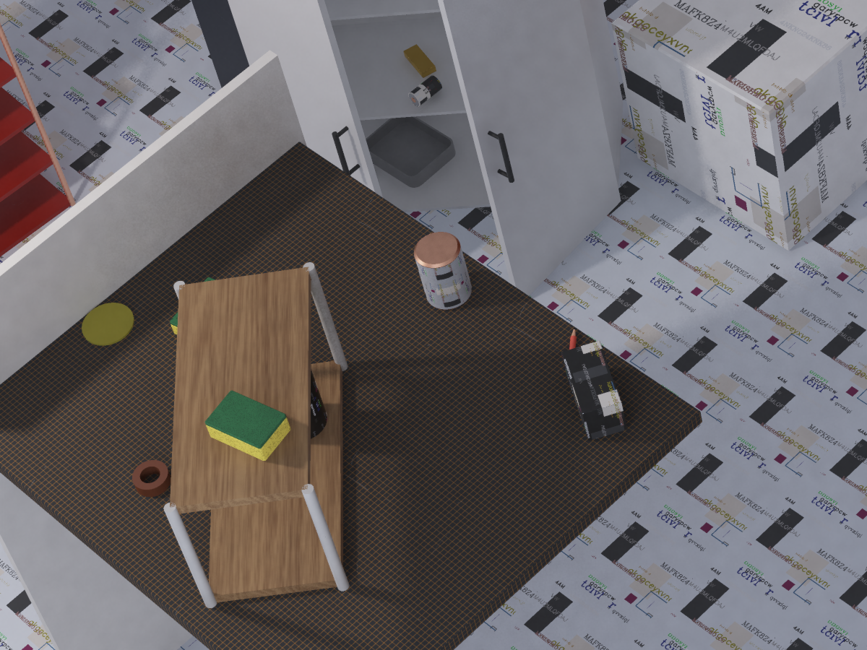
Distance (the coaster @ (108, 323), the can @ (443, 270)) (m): 0.6
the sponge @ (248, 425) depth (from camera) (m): 4.2
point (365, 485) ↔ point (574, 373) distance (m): 0.4
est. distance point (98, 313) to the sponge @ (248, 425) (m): 0.7
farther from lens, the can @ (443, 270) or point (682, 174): point (682, 174)
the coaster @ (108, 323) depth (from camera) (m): 4.7
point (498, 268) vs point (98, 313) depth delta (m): 1.1
